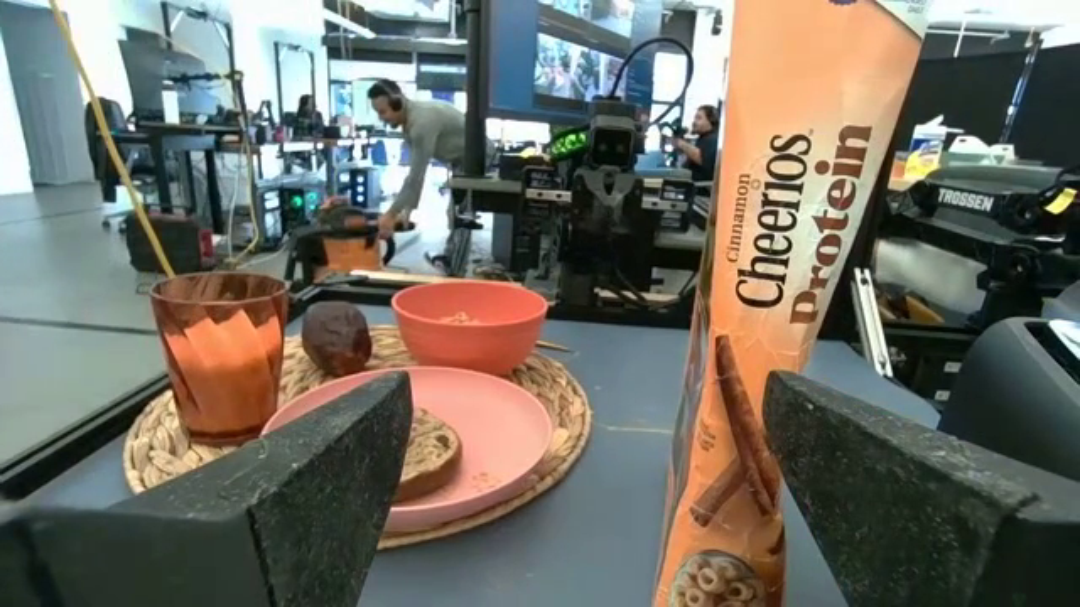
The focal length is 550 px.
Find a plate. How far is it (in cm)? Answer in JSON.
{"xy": [496, 418], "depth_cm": 43.9}
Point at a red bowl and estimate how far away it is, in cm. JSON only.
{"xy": [485, 346], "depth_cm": 48.1}
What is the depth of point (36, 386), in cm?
211.4
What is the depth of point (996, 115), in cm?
316.7
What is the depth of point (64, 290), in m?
3.22
